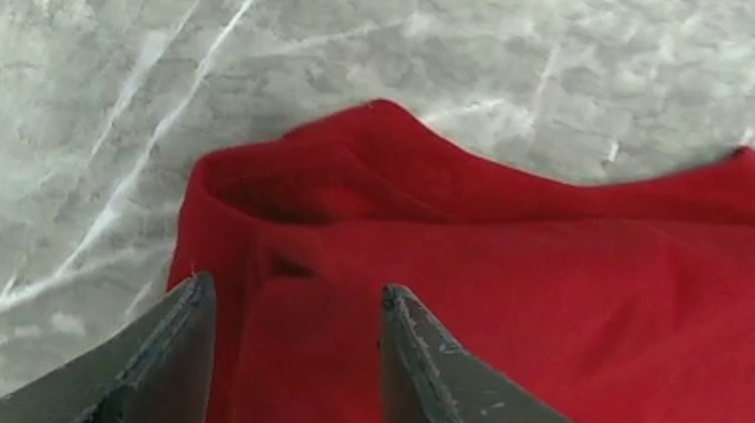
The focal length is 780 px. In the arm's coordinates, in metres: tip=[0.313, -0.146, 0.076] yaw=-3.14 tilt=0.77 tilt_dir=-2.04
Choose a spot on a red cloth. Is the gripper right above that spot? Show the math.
Red cloth: pixel (718, 306)
Spot straight below the gripper: (222, 237)
Offset right in the image ≈ 0.152 m
Offset up in the image ≈ -0.031 m
Image right, in the arm's axes = (cos(yaw), sin(yaw)) = (cos(-3.14), sin(-3.14)) = (-1.000, -0.002)
Image up, in the arm's axes = (-sin(yaw), cos(yaw)) = (0.002, -1.000)
Move = offset right · image right + offset up · image up = 0.152 · (-1.000, -0.002) + (-0.031) · (0.002, -1.000) = (-0.152, 0.031) m
Goal = tip + move = (0.313, -0.146) + (-0.152, 0.031) = (0.161, -0.115) m
Distance to move = √((-0.152)² + 0.031²) = 0.155 m
Lined up (within 0.02 m)? 0.155 ≥ 0.02, so no
